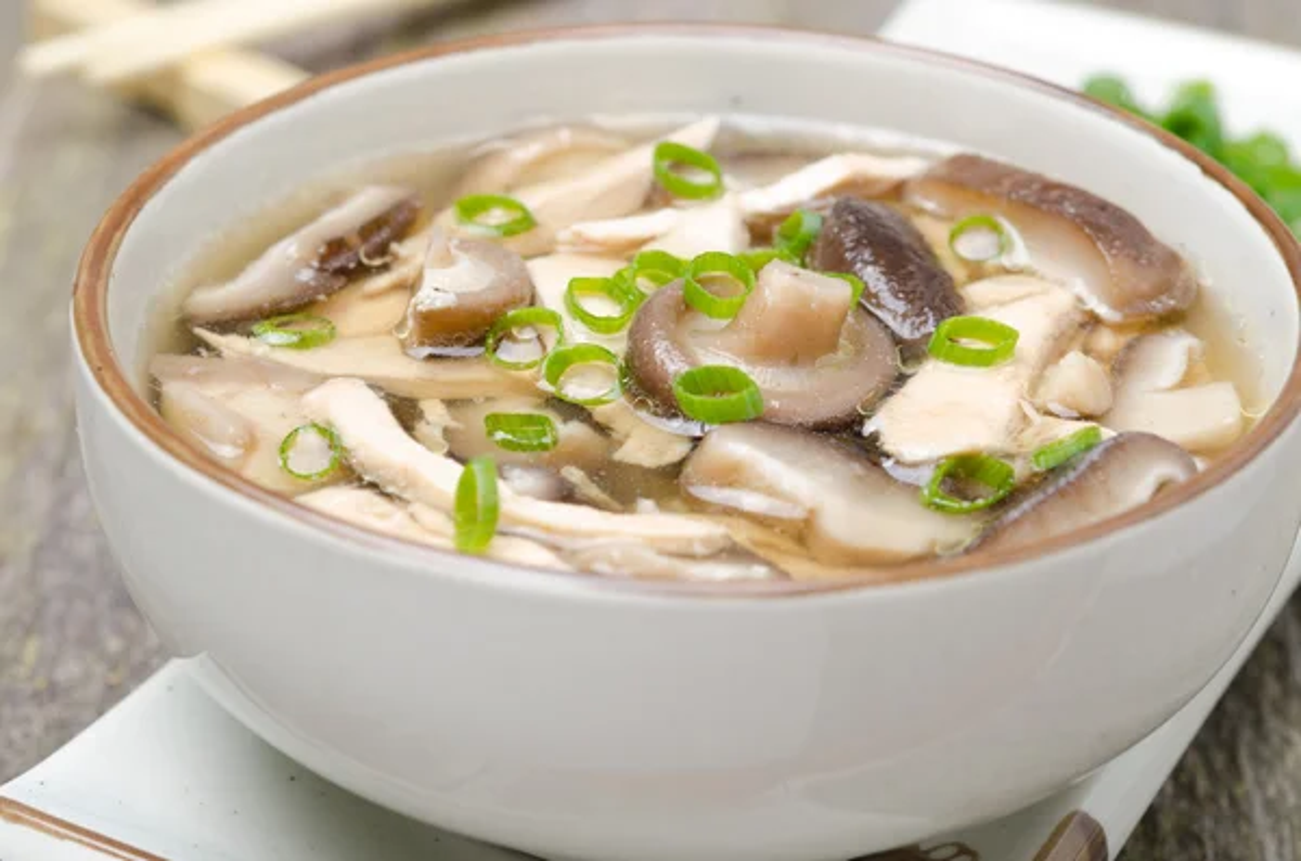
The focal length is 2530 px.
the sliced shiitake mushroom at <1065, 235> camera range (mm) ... 319
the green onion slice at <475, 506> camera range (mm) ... 260
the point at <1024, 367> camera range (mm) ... 296
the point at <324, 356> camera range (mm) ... 300
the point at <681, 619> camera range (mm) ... 233
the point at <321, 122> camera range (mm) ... 332
